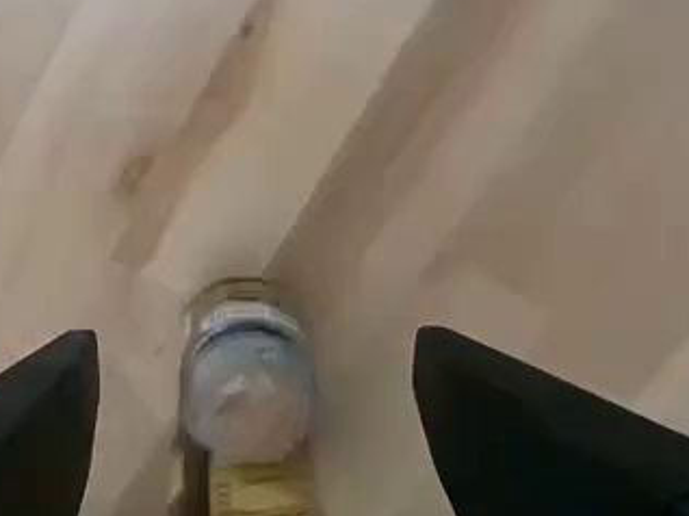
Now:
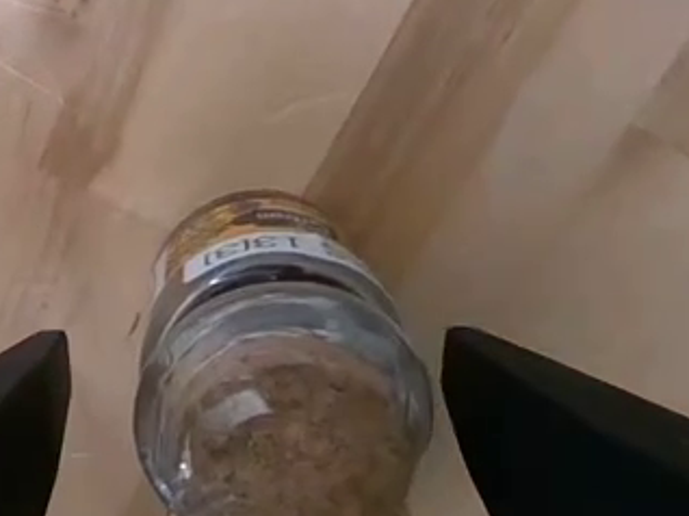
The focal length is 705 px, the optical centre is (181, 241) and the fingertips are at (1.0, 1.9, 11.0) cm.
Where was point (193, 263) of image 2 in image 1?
[200, 319]
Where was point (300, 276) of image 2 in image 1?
[262, 329]
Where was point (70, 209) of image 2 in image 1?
[130, 283]
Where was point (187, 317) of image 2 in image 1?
[203, 348]
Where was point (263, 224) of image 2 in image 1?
[244, 299]
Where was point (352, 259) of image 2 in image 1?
[290, 320]
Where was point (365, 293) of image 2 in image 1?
[294, 341]
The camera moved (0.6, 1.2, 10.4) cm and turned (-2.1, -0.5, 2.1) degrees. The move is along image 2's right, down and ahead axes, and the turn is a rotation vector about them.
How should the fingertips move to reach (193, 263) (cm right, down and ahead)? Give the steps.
Match in image 1: (200, 319)
Lens distortion: small
With the camera's turn undone = (200, 319) rotated by (2.1, 0.5, -2.1) degrees = (208, 292)
Disparity in y = 292 - 263 = 29 px
Pixels from centre = 292 - 241 = 51 px
Depth = (focal length · move down - pixels from centre · move ahead) / disparity = (705 · 1.2 - 51 · 10.4) / 29 = (846 - 530.4) / 29 = 315.6 / 29 = 10.9 cm
Right of the camera = (x - centre x) · depth / focal length = (193 - 181) · 10.9 / 705 = 0.2 cm
Down from the camera = (y - centre y) · depth / focal length = (263 - 241) · 10.9 / 705 = 0.3 cm
Offset = (right, down, depth) - fingertips = (0.2, 0.3, 10.9) - (1.0, 1.9, 11.0) = (-0.8, -1.6, -0.1) cm
Between the fingers? maybe
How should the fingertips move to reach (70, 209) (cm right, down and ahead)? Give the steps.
Match in image 1: (130, 283)
Lens distortion: small
With the camera's turn undone = (130, 283) rotated by (2.1, 0.5, -2.1) degrees = (137, 259)
Disparity in x = 137 - 70 = 67 px
Pixels from centre = 137 - 181 = -44 px
Depth = (focal length · move right - pixels from centre · move ahead) / disparity = (705 · 0.6 - (-44) · 10.4) / 67 = (423 - (-457.6)) / 67 = 880.6 / 67 = 13.1 cm
Right of the camera = (x - centre x) · depth / focal length = (70 - 181) · 13.1 / 705 = -2.1 cm
Down from the camera = (y - centre y) · depth / focal length = (209 - 241) · 13.1 / 705 = -0.6 cm
Offset = (right, down, depth) - fingertips = (-2.1, -0.6, 13.1) - (1.0, 1.9, 11.0) = (-3.1, -2.5, 2.1) cm
Between the fingers? no
